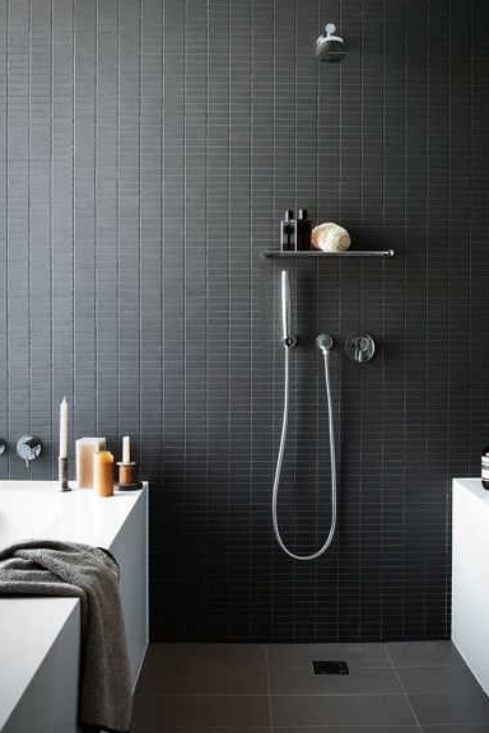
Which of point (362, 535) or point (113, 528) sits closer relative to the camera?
point (113, 528)

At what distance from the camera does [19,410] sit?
3.44m

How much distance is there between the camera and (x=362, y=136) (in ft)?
11.2

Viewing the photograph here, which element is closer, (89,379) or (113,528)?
(113,528)

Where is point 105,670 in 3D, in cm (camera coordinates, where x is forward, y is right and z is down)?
(204, -32, 70)

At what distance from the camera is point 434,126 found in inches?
135

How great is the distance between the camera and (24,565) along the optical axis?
211 cm

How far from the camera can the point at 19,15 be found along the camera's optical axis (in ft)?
11.1

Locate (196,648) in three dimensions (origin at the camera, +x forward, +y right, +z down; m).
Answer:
(3.46, -0.19, 1.11)

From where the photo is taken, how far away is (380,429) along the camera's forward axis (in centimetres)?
347

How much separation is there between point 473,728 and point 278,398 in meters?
1.35

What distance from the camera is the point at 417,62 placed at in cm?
342

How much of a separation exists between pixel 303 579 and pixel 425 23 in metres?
2.23

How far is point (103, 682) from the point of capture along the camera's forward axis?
2.02 meters

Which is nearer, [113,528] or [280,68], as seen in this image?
[113,528]

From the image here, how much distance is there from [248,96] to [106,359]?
116cm

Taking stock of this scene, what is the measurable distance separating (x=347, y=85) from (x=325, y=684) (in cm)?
224

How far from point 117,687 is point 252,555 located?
1.40 m

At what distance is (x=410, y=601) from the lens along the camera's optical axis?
350 cm

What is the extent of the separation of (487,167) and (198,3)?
129 centimetres

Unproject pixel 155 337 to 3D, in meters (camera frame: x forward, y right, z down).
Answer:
(3.43, -0.34, -0.11)
